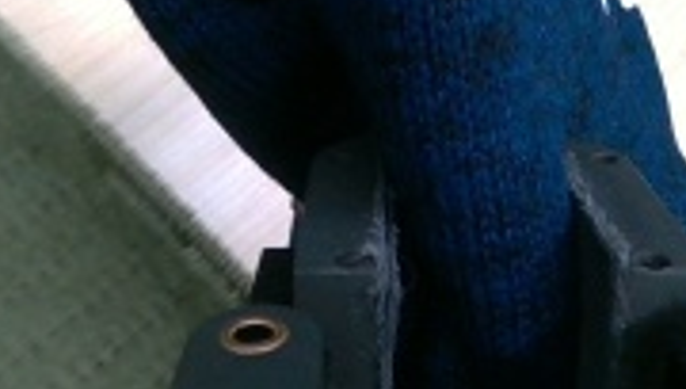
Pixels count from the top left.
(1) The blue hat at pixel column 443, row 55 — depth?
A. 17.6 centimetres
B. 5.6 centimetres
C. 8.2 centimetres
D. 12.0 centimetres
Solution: C.
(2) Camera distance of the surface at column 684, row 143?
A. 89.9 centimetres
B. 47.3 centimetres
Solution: B.
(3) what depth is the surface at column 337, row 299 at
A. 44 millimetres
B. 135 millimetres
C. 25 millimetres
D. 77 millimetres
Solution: D.
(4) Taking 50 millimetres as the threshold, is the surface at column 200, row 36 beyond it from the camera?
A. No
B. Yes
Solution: B.
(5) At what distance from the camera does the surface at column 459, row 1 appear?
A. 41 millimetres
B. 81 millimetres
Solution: B.
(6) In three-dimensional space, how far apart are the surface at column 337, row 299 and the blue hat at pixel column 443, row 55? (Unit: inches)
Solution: 1.0 inches
